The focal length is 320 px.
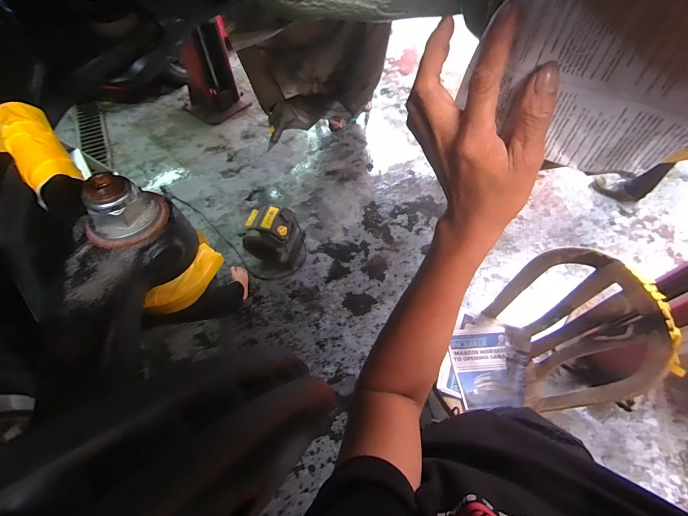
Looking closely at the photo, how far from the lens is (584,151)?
235 millimetres

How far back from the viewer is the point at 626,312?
859 millimetres

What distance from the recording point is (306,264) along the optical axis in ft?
6.231

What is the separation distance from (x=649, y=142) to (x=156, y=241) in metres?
0.288

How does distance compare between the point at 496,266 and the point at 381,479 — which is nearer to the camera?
the point at 381,479

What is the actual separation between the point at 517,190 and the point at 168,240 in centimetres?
24.6

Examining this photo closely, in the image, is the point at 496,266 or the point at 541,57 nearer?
the point at 541,57

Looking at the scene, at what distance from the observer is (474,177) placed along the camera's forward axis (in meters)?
0.251

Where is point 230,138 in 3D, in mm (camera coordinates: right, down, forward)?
(-878, -925, 2515)

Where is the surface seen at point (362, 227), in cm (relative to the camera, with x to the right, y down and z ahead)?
(12.2, -19.6, 207.5)

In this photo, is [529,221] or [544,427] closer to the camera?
[544,427]

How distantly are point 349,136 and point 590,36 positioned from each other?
8.354ft

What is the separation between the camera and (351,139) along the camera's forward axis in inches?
101.53

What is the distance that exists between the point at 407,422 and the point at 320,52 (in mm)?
1300

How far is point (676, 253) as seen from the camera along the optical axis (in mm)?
1982

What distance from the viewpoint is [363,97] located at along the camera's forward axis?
1.208 metres

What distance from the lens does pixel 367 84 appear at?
3.913 feet

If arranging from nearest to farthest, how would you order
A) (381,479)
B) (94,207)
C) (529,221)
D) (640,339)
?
(94,207), (381,479), (640,339), (529,221)

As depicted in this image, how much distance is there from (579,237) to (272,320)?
196.1 centimetres

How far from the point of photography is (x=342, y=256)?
6.316ft

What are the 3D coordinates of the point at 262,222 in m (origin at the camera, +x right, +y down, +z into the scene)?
(-0.421, -0.184, 1.681)

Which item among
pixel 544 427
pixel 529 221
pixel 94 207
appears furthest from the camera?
pixel 529 221

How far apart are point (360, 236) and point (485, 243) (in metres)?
1.744
